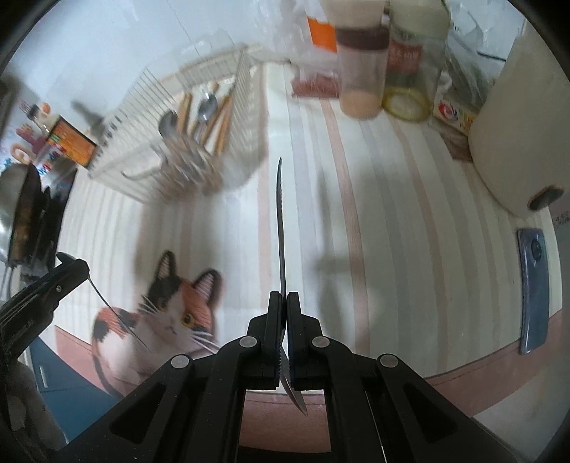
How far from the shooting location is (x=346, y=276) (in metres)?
0.191

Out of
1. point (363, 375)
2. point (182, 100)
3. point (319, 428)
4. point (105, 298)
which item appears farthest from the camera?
point (182, 100)

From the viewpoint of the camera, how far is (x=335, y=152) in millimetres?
223

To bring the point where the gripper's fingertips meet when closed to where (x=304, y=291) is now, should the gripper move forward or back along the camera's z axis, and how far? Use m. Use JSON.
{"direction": "forward", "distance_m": 0.066}

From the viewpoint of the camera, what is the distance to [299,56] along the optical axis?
0.198m

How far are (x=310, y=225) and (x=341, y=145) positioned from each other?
4.03 inches

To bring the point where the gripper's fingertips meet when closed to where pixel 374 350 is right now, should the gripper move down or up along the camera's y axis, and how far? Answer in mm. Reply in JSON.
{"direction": "down", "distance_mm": 61}

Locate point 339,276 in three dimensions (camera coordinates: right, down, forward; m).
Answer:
(0.050, 0.030, 0.193)

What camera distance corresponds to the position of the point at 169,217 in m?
0.247

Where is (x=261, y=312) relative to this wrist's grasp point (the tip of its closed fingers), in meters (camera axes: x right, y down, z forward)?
(-0.022, 0.029, 0.069)

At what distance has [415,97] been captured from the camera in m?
0.213

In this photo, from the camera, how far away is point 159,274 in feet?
0.757

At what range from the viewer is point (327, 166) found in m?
0.221

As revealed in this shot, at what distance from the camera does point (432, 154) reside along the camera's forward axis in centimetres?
20.1

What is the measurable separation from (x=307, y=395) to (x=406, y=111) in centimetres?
34.5

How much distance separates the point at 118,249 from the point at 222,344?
0.693ft

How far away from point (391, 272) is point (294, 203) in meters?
0.116

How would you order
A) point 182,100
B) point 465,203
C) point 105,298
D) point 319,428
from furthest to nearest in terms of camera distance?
1. point 182,100
2. point 105,298
3. point 465,203
4. point 319,428

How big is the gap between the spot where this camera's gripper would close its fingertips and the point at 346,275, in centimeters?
8.4

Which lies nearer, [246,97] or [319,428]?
[319,428]

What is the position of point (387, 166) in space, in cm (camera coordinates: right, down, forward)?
(11.1, -8.1, 20.8)

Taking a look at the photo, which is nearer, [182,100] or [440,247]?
[440,247]

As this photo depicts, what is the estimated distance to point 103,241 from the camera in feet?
0.884

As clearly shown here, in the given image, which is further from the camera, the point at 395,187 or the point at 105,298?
the point at 105,298

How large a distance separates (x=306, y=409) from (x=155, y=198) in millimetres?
286

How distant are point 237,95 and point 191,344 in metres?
0.347

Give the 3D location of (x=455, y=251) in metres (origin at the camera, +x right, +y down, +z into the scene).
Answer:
(0.174, 0.010, 0.173)
